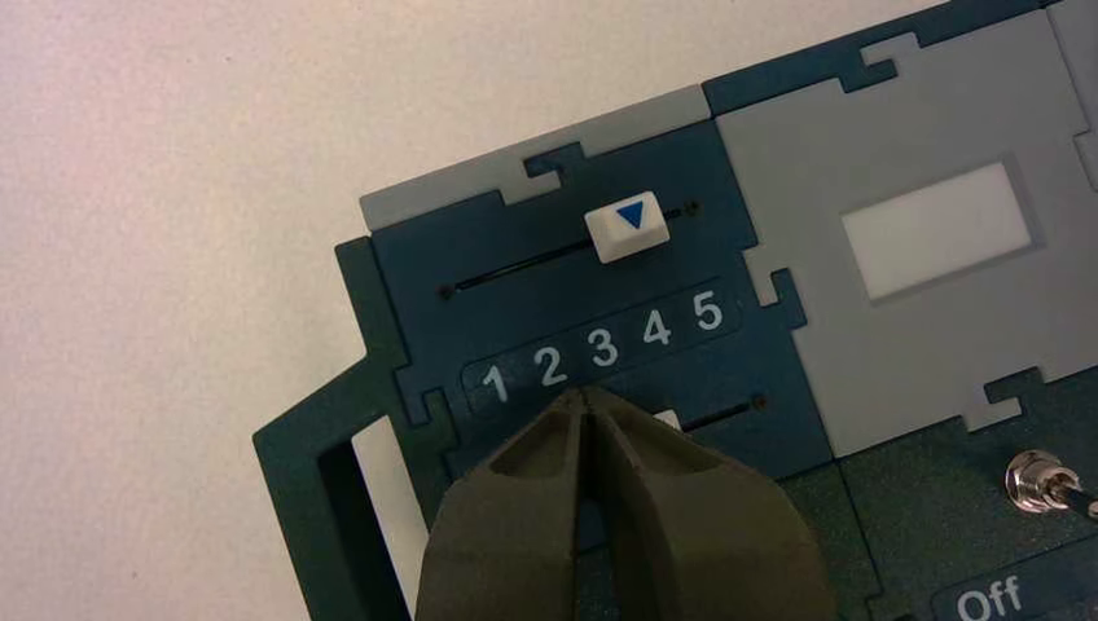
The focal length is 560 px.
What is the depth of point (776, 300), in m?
0.151
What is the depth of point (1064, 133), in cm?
15.4
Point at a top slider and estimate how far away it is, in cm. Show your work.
Location: (627, 227)
Edge pixels: (592, 240), (662, 214)
Span in the image = √((662 − 592)² + (240 − 214)²) = 75 px
Physical span ≈ 1.8 cm
Distance = focal length × physical span ÷ span in the image = 560 × 1.8 ÷ 75 = 13.4 cm
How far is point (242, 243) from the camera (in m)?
0.239
